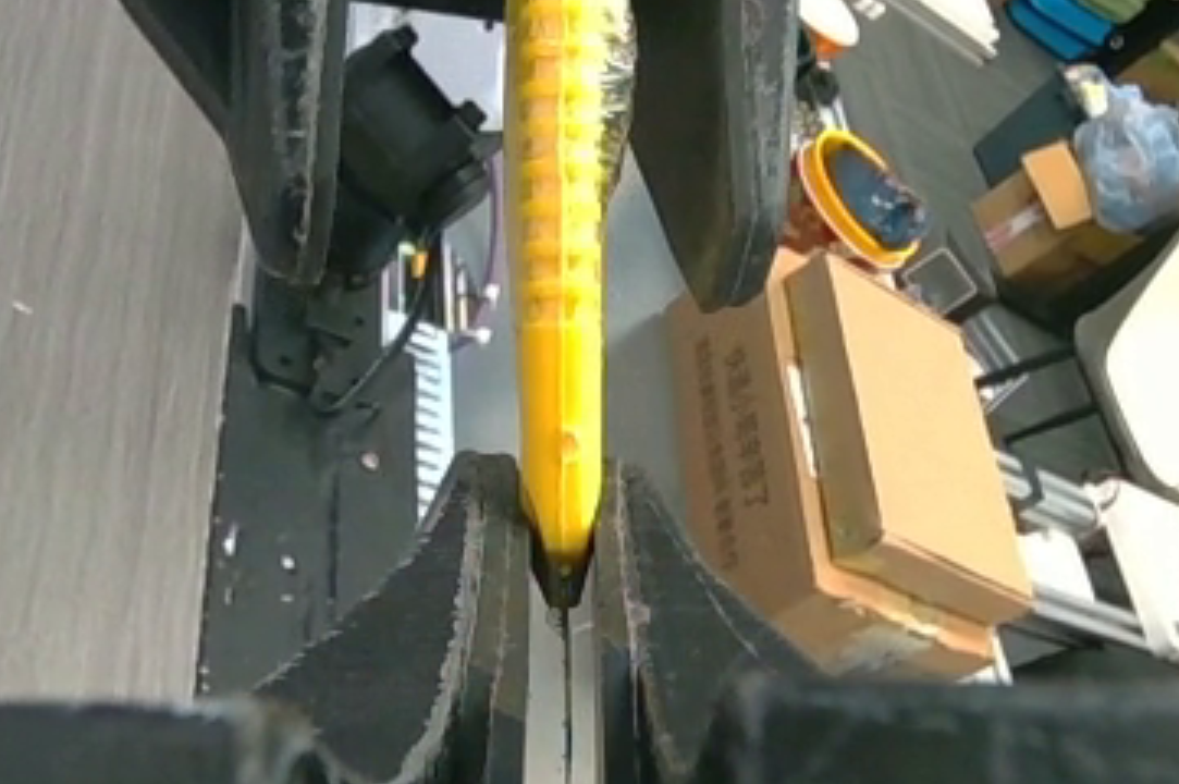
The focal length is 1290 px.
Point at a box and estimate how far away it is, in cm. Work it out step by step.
Position in the image: (1043, 233)
Endpoints: (995, 263), (1087, 196)
Span in pixels = √((1087 - 995)² + (263 - 196)²) = 114 px
Real span ≈ 30.0 cm
Distance = focal length × real span / span in pixels = 1290 × 30.0 / 114 = 339.5 cm
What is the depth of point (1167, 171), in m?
3.49
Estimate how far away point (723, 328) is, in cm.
80.4
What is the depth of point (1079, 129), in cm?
368.2
